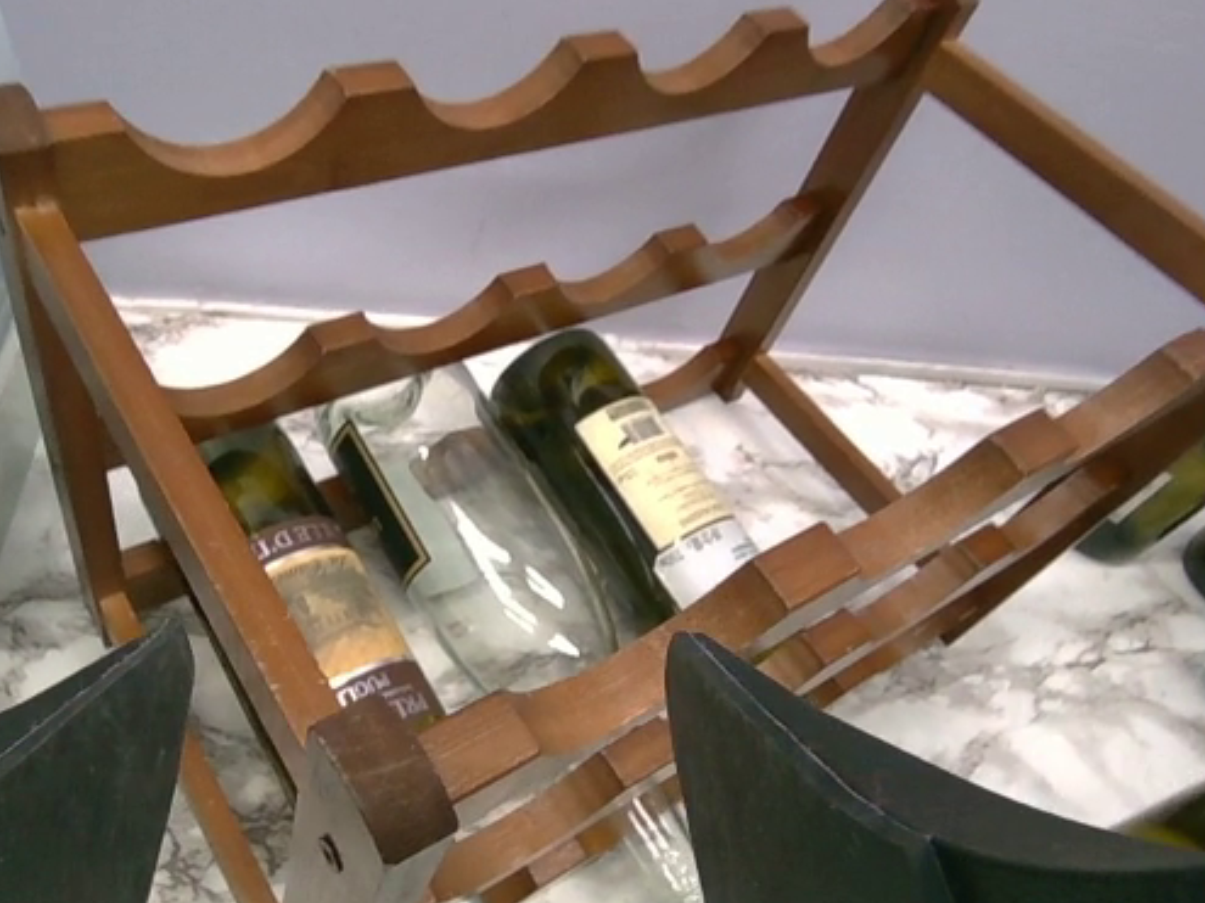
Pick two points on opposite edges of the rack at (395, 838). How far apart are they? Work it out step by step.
Actual size ≈ 48.2 cm
Opposite edges: (86, 601), (1090, 138)
Size in the image = √((1090 − 86)² + (601 − 138)²) = 1106 px
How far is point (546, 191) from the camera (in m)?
0.569
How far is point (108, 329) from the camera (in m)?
0.239
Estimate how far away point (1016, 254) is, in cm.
64.4
